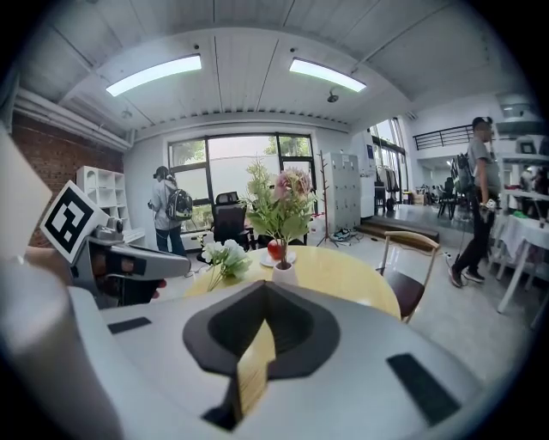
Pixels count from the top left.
> Can you tell me whether the spot at 166,116 or the spot at 379,181 is closer to the camera?
the spot at 166,116
> Can you tell me whether the spot at 211,167 or the spot at 202,109 is closer to the camera?
the spot at 202,109
> Can you tell me whether the spot at 333,269 or the spot at 269,105 is closer to the camera?
the spot at 333,269
> Tell me the distance from the camera to the spot at 353,112. Give it in metres.
2.29 metres
